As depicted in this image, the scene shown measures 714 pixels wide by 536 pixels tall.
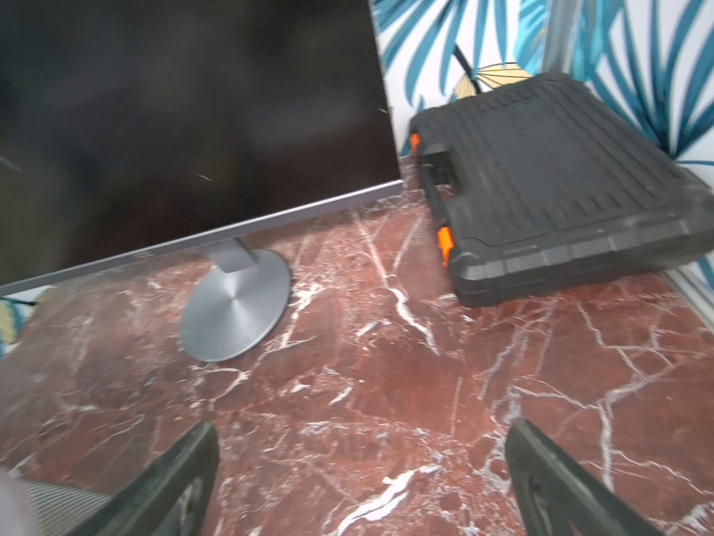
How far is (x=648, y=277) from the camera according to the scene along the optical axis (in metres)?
0.348

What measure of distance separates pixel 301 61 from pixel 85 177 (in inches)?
8.80

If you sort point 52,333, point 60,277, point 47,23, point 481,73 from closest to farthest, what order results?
1. point 47,23
2. point 60,277
3. point 481,73
4. point 52,333

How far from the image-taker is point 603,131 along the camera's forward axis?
39.3cm

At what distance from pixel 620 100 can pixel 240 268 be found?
637 millimetres

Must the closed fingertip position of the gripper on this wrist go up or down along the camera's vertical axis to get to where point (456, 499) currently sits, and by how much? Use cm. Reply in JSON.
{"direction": "down", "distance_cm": 15.6}

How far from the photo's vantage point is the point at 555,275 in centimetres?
32.8

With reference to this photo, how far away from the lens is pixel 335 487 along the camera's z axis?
1.056 feet

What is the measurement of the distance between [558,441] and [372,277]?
283 mm

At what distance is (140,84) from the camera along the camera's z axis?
0.215 m

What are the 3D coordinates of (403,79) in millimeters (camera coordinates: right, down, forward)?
(85, -322, 545)

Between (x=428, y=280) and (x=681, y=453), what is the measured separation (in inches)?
11.16

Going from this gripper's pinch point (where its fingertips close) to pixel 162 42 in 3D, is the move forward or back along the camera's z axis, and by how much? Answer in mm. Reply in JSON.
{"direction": "forward", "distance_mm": 100}

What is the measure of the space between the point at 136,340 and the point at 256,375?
26.8 cm

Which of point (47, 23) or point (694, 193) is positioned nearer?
point (47, 23)

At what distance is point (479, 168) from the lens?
41.8 cm

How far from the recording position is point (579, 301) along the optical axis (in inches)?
14.01

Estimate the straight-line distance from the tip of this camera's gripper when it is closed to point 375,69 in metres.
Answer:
0.215

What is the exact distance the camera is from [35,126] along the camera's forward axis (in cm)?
23.6

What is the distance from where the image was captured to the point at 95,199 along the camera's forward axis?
292 mm

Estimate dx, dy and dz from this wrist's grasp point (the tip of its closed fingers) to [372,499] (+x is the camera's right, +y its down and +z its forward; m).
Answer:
(0.014, 0.169, 0.211)

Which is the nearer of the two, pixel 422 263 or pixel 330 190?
pixel 330 190

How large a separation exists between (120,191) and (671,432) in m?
0.549

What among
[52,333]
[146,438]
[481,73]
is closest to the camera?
[146,438]

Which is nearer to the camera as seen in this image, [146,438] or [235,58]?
[235,58]

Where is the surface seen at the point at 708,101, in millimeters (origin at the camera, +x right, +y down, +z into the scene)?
(377, -166, 313)

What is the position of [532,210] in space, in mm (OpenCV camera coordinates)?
(209, -64, 353)
